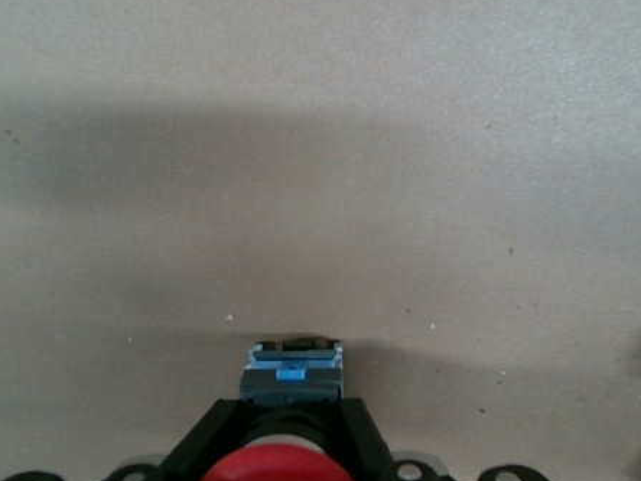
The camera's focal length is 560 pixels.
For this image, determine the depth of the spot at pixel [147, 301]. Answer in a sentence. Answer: In this image, the depth of the spot at pixel [147, 301] is roughly 190 millimeters.
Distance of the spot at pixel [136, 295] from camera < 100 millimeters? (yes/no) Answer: no
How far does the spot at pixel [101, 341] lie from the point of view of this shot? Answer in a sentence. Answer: The spot at pixel [101, 341] lies at roughly 194 millimeters from the camera.
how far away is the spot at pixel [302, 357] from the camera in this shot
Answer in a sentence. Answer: From the lens, the spot at pixel [302, 357] is about 177 millimeters away.
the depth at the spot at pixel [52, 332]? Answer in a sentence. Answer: The z-distance from the camera to the spot at pixel [52, 332] is 193 millimeters.
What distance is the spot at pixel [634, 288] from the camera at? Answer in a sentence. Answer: From the lens, the spot at pixel [634, 288] is about 184 millimeters away.
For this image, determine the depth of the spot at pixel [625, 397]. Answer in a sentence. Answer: The depth of the spot at pixel [625, 397] is 193 millimeters.
